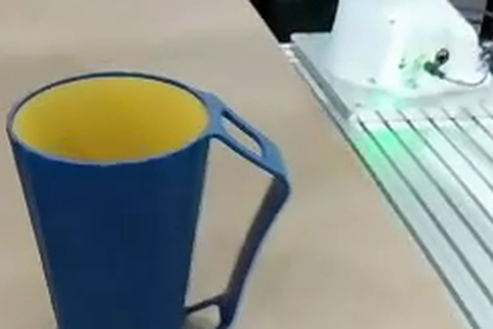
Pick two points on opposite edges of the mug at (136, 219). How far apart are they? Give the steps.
True span ≈ 10.3 cm
Edges: (37, 245), (289, 181)
Apparent span = √((289 − 37)² + (245 − 181)²) = 260 px
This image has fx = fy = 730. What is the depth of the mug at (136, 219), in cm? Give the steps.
Depth = focal length × true span ÷ apparent span = 730 × 10.3 ÷ 260 = 28.9 cm
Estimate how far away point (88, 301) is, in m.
0.29
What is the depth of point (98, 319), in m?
0.30
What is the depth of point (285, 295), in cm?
37.0
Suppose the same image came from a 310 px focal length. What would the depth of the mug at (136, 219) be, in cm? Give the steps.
Depth = focal length × true span ÷ apparent span = 310 × 10.3 ÷ 260 = 12.3 cm
